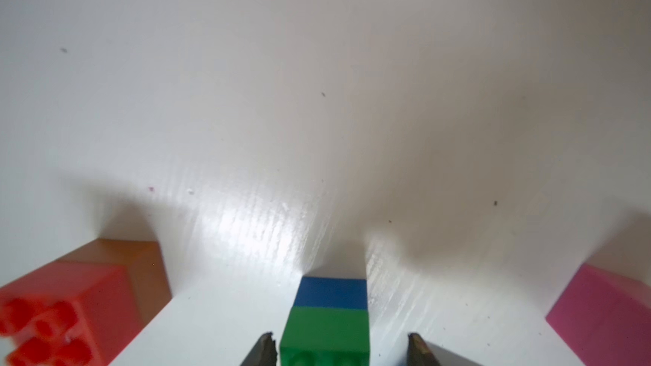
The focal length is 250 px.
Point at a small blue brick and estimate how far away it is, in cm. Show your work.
Pixel: (320, 292)
Edges: (298, 291), (366, 295)
Apparent size = √((366 − 298)² + (295 − 291)²) = 68 px
True size ≈ 3.0 cm
Depth = focal length × true size ÷ apparent size = 250 × 3.0 ÷ 68 = 11.0 cm
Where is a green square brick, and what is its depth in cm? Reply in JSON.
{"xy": [325, 338], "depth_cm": 8.8}
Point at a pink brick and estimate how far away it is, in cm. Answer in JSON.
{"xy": [629, 331], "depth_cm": 9.3}
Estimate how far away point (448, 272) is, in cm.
11.8
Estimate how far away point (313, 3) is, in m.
0.09
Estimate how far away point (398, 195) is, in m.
0.11
